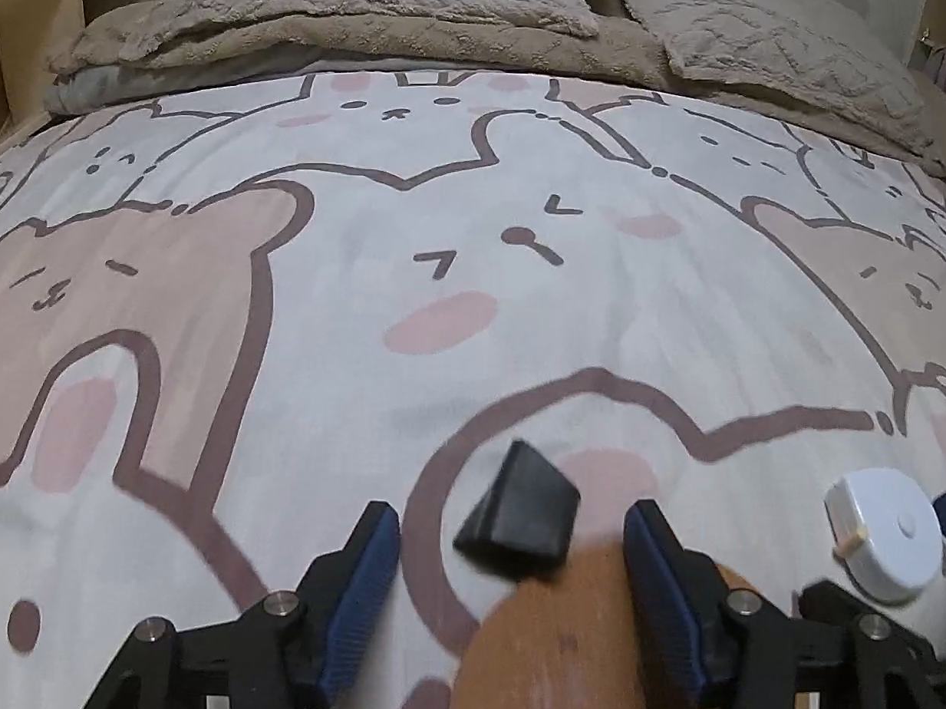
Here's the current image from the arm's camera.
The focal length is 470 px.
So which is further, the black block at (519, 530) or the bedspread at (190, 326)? bedspread
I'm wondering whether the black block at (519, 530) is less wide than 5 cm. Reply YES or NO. YES
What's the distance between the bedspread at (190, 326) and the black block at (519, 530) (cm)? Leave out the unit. 16.9
